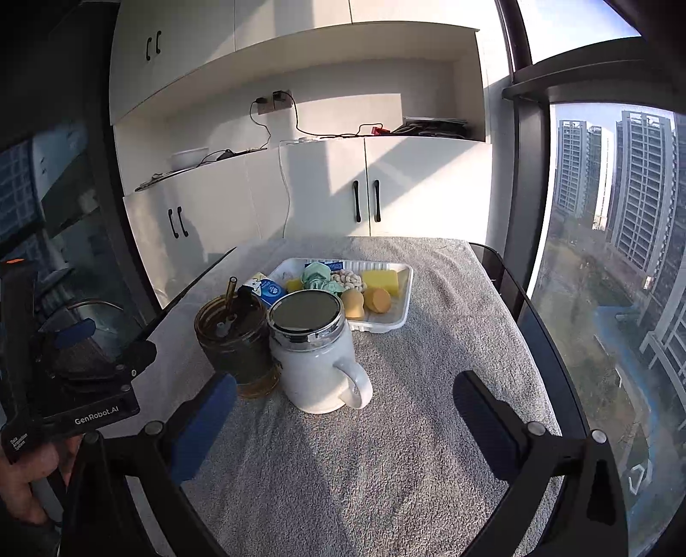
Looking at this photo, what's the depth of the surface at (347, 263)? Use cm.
Its depth is about 53.8 cm.
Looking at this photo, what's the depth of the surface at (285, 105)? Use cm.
Its depth is about 94.3 cm.
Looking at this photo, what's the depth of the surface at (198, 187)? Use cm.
Its depth is about 80.8 cm.
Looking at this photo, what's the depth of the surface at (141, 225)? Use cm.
Its depth is about 93.8 cm.
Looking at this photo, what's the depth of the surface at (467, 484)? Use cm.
Its depth is about 18.6 cm.
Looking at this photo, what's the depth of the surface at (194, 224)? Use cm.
Its depth is about 89.6 cm.
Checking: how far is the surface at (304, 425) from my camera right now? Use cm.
It's about 26.9 cm away.
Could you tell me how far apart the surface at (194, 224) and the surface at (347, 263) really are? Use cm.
About 73.6 cm.
